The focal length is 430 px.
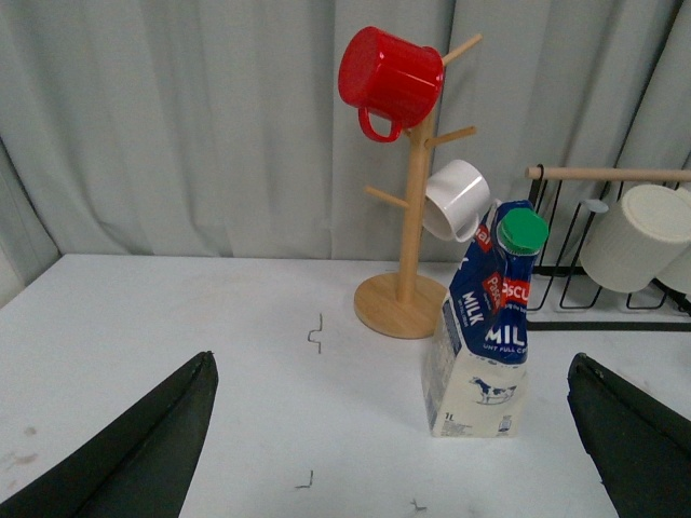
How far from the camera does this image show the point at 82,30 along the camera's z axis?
0.451 metres

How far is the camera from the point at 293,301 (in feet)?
1.812

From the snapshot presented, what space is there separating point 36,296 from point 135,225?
152mm

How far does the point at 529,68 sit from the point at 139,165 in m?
0.467

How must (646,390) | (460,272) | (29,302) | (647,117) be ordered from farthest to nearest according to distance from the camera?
1. (29,302)
2. (647,117)
3. (646,390)
4. (460,272)

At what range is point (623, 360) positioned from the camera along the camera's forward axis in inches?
18.40

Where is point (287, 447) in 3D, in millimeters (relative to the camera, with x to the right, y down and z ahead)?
(-50, 157, 371)

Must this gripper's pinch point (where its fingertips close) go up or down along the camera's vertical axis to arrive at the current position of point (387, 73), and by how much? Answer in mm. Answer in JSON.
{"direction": "up", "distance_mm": 177}

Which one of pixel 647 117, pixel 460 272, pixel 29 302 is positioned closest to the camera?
pixel 460 272

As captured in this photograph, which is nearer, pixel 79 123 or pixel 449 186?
pixel 449 186

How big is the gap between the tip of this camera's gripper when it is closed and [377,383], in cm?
34.9

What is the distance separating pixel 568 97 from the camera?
0.487 metres

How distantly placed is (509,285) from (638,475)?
22.7cm

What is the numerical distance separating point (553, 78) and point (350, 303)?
348 mm

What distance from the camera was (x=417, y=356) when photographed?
46.9cm

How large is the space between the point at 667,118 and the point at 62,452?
69.8 cm

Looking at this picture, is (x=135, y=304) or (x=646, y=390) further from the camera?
(x=135, y=304)

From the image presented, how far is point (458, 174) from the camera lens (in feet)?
1.551

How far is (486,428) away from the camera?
0.372 m

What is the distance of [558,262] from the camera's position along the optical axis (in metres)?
0.581

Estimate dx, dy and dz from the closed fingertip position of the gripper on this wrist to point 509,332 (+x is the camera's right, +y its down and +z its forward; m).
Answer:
(0.106, 0.026, 0.200)

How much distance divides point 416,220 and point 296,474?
0.897 ft

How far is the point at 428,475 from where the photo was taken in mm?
350

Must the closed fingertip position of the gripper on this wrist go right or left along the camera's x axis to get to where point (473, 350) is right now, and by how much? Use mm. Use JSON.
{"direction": "right", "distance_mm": 86}

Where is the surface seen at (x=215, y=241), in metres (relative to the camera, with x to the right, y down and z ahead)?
(-0.187, -0.035, 0.620)

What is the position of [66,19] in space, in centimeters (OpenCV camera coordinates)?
(-29.2, -25.7, 44.6)
